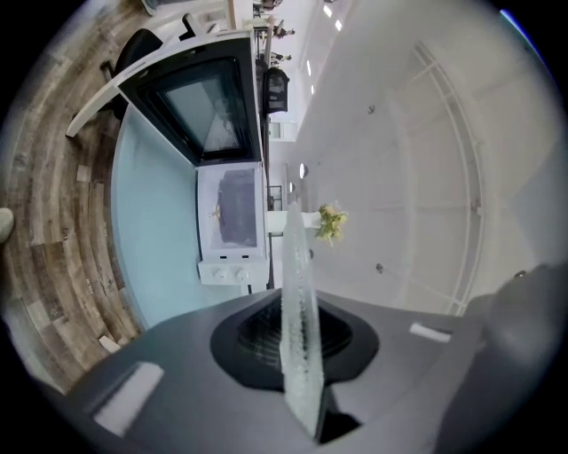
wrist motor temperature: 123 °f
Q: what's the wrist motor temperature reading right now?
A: 123 °f
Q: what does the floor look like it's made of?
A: it looks like wood or wood-look planks.
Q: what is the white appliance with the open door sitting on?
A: a light blue tabletop
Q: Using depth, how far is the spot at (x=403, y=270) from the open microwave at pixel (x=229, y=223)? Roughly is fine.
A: About 3.0 m
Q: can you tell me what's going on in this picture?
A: a fisheye view, turned on its side, shows a dark gripper in front of an open white microwave on a light blue table, in a room with a wood-look floor.
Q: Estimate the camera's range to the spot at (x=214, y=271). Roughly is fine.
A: About 0.4 m
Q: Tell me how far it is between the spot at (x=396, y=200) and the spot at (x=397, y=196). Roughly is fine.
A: About 0.1 m
